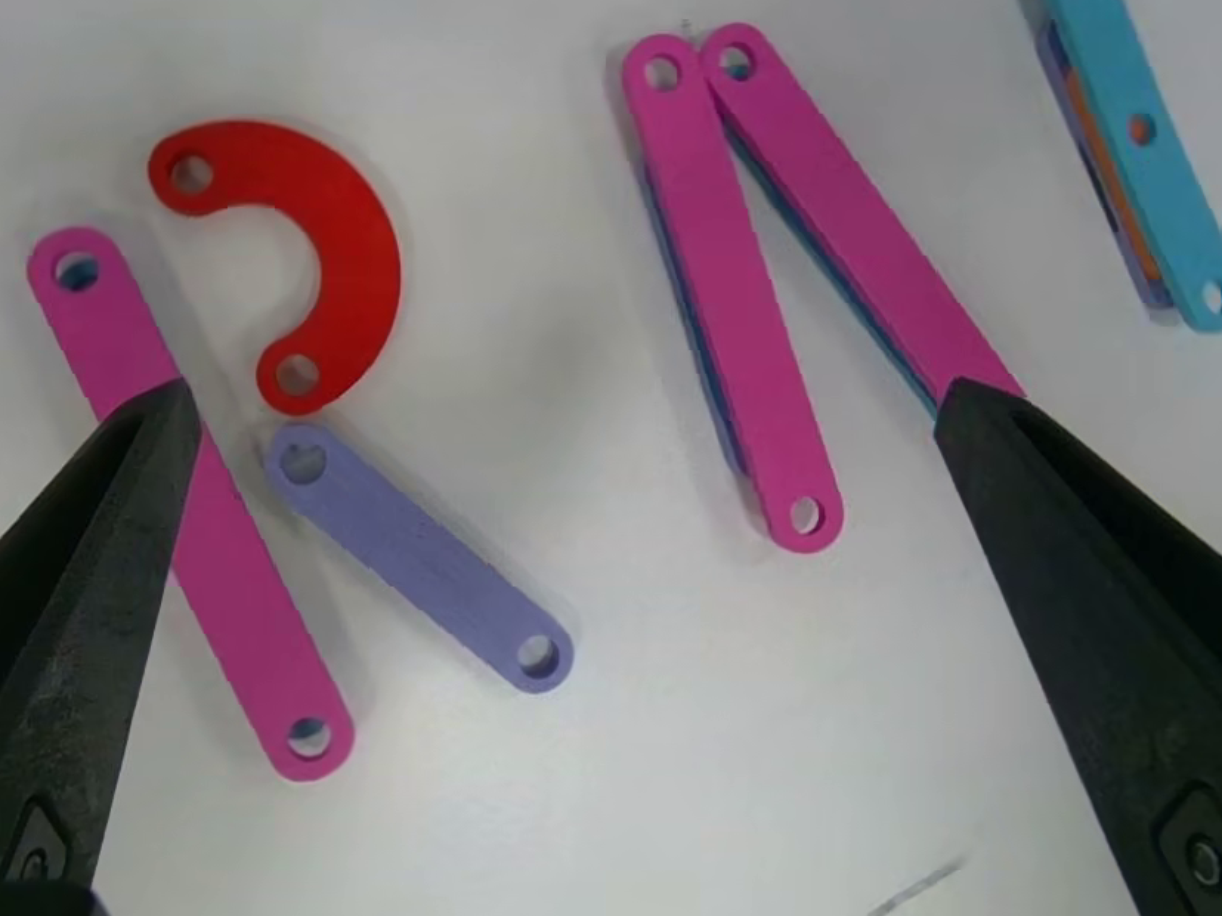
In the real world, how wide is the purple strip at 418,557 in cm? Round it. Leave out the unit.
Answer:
2
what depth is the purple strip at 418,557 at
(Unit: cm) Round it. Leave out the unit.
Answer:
22
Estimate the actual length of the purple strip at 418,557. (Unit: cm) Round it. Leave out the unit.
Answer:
9
